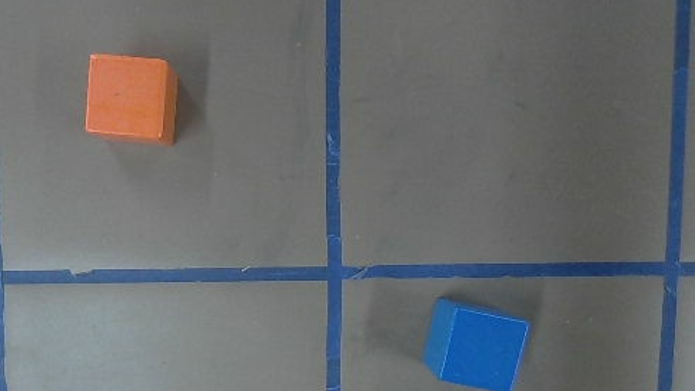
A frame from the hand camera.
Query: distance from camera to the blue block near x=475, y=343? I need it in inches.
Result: Looks like 17 in.
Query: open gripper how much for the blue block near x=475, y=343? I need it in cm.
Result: 6 cm wide.
